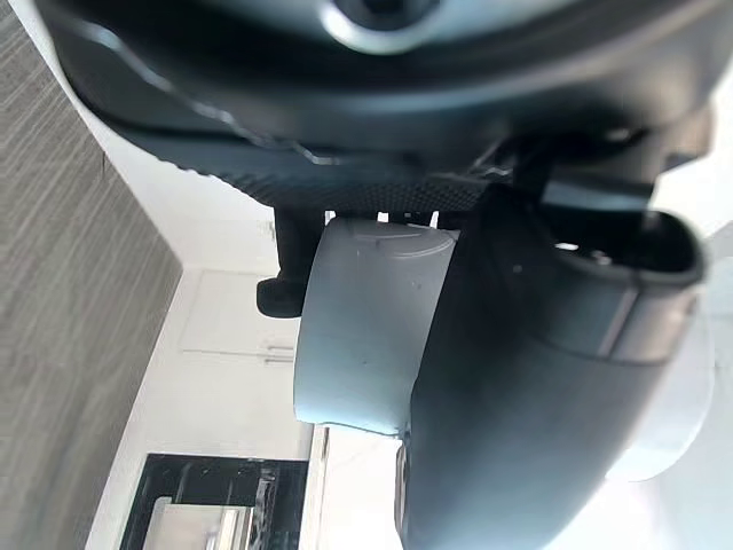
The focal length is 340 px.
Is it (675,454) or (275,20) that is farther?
(675,454)

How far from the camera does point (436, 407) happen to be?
67 mm

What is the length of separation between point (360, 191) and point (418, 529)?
2.92 inches

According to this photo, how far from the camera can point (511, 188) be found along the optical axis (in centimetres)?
5.4

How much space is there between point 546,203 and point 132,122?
0.204 feet

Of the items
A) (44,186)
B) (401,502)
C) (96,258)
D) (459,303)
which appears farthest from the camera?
(96,258)

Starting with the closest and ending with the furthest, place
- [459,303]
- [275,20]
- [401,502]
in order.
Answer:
[275,20], [459,303], [401,502]

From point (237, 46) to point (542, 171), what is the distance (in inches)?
1.66

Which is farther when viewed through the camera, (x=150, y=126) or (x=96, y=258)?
(x=96, y=258)

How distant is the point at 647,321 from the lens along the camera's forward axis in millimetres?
42

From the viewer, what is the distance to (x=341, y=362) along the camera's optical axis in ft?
0.29

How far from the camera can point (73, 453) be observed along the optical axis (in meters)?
1.14

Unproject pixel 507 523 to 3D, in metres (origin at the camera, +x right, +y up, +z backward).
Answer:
(0.022, -0.041, -0.061)

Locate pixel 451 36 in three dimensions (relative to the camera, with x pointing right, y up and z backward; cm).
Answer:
(0.8, 2.9, -3.8)

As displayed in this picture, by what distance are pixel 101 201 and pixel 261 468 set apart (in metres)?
1.12

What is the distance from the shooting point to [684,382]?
88 mm

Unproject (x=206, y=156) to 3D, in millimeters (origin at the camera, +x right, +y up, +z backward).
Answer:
(-29, 22, -56)

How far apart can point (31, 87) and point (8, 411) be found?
86.3 centimetres

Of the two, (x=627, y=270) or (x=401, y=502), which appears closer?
(x=627, y=270)

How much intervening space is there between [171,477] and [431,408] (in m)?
1.62

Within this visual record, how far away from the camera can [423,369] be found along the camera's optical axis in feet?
0.25

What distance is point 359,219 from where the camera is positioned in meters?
0.10

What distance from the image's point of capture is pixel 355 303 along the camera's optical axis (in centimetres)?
9.0
